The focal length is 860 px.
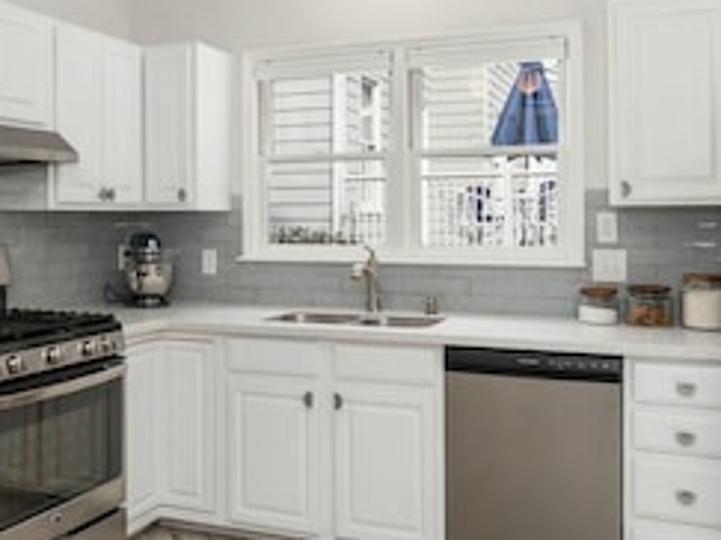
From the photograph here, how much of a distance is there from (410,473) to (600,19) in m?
1.99

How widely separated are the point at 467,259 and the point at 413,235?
0.96ft

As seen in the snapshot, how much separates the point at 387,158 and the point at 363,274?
0.57m

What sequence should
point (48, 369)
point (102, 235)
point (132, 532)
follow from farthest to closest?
point (102, 235) → point (132, 532) → point (48, 369)

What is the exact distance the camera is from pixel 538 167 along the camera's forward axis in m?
3.75

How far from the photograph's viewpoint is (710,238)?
3.42 meters

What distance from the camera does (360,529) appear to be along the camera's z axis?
3.32 metres

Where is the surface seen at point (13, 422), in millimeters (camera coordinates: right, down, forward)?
(-1086, 473, 2699)

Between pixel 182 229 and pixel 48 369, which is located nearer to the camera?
pixel 48 369

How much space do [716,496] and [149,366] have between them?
7.03ft

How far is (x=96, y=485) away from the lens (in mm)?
3094

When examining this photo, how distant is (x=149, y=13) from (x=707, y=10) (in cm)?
271

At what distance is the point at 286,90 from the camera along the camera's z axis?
4210mm

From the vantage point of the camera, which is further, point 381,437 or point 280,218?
point 280,218

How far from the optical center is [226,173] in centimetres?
417

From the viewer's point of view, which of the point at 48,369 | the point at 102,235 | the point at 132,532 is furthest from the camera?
the point at 102,235

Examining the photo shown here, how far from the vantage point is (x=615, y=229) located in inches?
140

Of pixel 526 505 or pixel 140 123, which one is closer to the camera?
pixel 526 505

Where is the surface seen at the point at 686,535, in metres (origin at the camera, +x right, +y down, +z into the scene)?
(1.07, 0.87, 2.89)

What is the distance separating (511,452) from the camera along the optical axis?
3.08 meters

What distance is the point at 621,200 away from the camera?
321 centimetres

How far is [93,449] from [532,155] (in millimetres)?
2147

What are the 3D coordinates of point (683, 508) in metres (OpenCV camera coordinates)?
(1.06, 0.78, 2.89)
